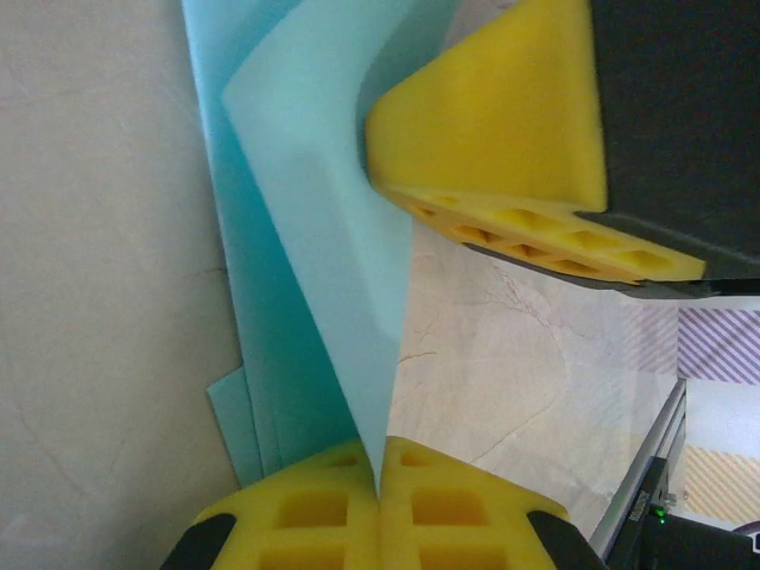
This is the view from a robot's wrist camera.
The gripper, to aim squarely at the light blue paper sheet seen at (311, 226), must move in the image up.
The fingertips would draw level with the light blue paper sheet seen at (311, 226) after a forward move of 1.6 cm.
The horizontal offset in the image from the tool tip to the light blue paper sheet seen at (311, 226) is 1.2 cm left.
